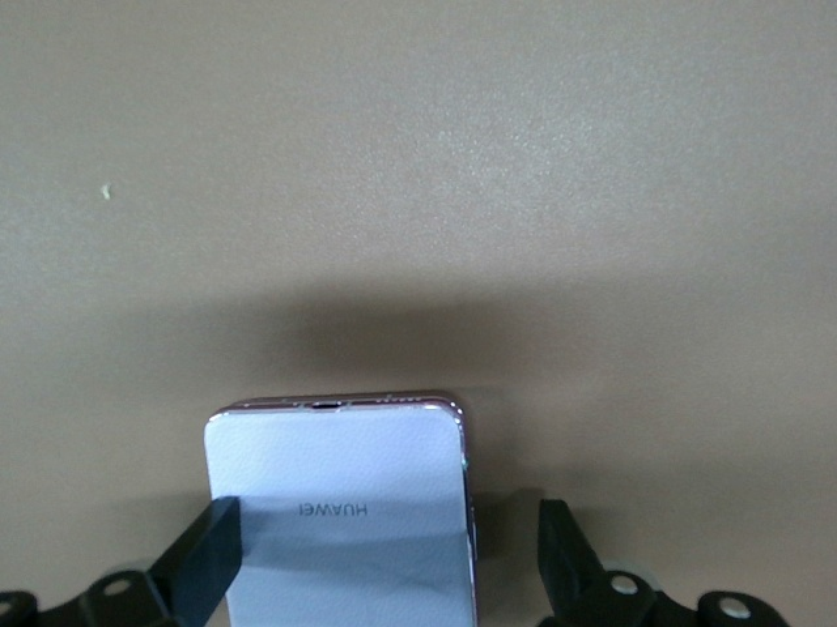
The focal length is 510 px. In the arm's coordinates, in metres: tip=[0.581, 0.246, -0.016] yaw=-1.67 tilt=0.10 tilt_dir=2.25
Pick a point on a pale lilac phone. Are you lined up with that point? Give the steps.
Pale lilac phone: pixel (338, 503)
Spot straight below the gripper: (390, 510)
Error right in the picture ~ -0.011 m
Error up in the picture ~ 0.014 m
Picture right, in the arm's axes = (cos(yaw), sin(yaw)) = (cos(-1.67), sin(-1.67)) = (-0.099, -0.995)
Picture up, in the arm's axes = (-sin(yaw), cos(yaw)) = (0.995, -0.099)
Move = error right * picture right + error up * picture up = -0.011 * (-0.099, -0.995) + 0.014 * (0.995, -0.099) = (0.015, 0.010) m
New position = tip + move = (0.581, 0.246) + (0.015, 0.010) = (0.596, 0.256) m
Distance to move = sqrt(0.015**2 + 0.010**2) = 0.018 m
Lined up (within 0.02 m)? 0.018 < 0.02, so yes
